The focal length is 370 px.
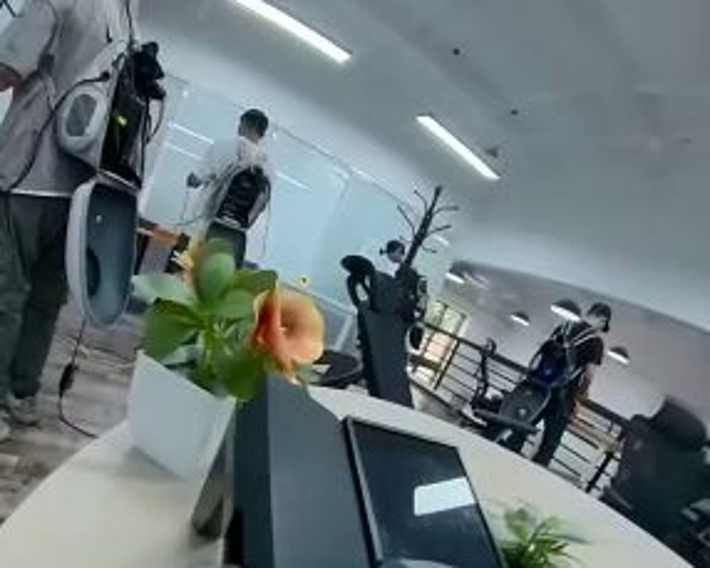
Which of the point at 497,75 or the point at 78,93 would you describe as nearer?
the point at 78,93

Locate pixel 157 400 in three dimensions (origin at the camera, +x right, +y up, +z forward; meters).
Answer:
(-0.127, -0.070, 0.211)

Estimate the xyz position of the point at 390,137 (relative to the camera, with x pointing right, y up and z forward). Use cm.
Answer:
(49.3, 198.2, 516.1)

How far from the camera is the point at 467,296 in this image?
6.016m

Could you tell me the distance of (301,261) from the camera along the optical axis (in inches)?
192.82

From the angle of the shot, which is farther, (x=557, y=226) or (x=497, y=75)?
(x=557, y=226)

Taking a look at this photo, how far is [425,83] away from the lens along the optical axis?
14.873ft

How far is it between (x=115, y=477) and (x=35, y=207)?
3.663ft

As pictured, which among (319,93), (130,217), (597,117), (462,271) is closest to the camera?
(130,217)

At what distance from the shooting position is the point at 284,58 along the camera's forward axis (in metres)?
4.304

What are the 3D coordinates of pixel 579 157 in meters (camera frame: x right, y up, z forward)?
(2.906, 1.761, 4.715)

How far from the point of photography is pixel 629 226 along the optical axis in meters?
4.284

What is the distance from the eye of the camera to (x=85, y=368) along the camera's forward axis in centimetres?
172.7

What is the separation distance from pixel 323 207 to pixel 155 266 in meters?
2.198

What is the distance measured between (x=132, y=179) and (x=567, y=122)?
471.6 centimetres

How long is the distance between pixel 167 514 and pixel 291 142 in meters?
4.824

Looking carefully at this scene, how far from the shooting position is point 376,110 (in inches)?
195.94

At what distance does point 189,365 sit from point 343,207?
4.960 metres

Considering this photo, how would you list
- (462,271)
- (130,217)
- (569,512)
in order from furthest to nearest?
(462,271) → (130,217) → (569,512)

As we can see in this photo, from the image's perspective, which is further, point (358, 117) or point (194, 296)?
point (358, 117)

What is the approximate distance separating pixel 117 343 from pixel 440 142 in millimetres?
4967

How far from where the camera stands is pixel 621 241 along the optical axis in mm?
4291

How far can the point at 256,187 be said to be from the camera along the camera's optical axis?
2.455 m
